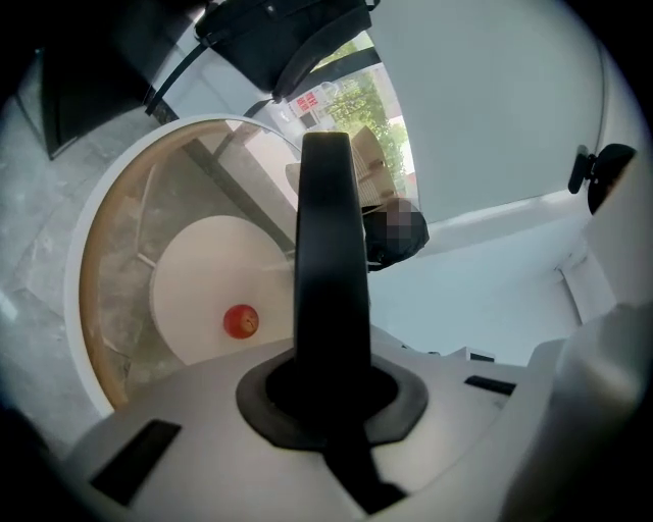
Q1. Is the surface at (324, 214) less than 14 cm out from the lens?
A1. yes

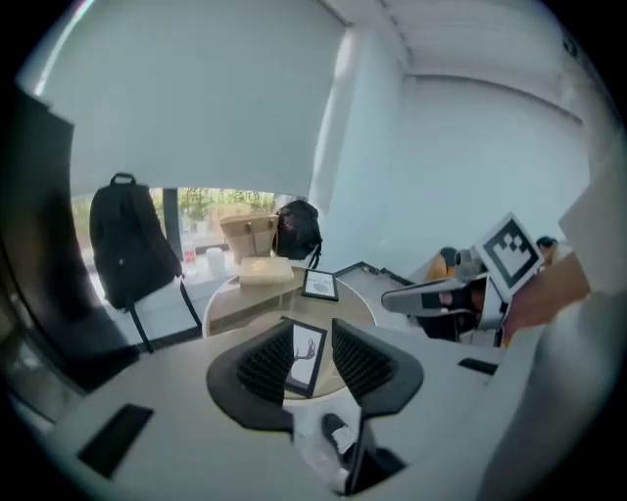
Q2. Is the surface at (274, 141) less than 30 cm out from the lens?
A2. no

